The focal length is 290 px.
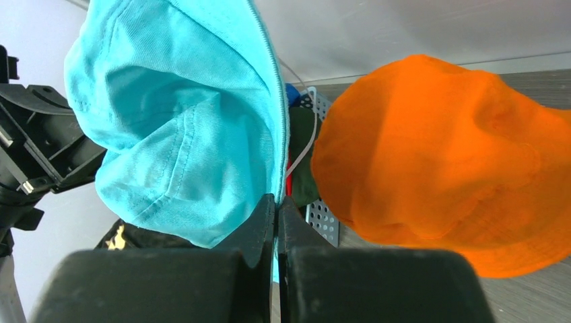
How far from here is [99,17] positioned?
0.14m

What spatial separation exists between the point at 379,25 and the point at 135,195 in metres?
0.38

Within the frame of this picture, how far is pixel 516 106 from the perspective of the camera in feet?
0.59

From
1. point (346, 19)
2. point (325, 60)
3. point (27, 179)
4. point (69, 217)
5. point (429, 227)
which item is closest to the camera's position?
point (429, 227)

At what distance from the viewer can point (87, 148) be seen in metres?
0.25

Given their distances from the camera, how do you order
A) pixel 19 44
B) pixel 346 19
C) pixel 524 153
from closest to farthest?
pixel 524 153
pixel 346 19
pixel 19 44

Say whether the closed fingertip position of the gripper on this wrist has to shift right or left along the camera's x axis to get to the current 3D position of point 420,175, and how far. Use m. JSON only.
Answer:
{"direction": "right", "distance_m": 0.088}

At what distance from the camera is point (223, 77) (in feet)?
0.49

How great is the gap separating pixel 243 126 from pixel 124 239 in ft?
2.11

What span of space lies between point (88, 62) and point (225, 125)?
0.08m

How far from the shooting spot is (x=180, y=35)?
14.5cm

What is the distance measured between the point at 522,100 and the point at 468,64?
0.860 feet

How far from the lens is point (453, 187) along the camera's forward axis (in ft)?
0.56

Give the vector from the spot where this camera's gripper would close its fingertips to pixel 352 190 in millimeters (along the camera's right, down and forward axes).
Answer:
(54, 0, 63)

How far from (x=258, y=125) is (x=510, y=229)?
19.1 centimetres

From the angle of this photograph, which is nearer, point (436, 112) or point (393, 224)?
point (436, 112)

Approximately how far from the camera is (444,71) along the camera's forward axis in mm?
186

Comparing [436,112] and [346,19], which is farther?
[346,19]

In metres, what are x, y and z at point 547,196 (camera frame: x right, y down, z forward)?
(0.161, 0.019, 0.175)

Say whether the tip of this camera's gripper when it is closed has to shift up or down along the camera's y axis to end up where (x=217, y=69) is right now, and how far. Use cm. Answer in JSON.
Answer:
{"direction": "up", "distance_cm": 6.7}

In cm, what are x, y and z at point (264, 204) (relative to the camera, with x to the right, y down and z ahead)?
(-0.7, 1.7, 12.4)

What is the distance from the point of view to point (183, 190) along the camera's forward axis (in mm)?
159

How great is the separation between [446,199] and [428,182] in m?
0.01

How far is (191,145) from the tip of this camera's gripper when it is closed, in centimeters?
5.6

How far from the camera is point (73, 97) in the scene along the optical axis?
0.519 feet

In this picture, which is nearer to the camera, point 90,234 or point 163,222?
point 163,222

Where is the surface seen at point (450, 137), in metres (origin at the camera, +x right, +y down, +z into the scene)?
(0.099, -0.016, 0.171)
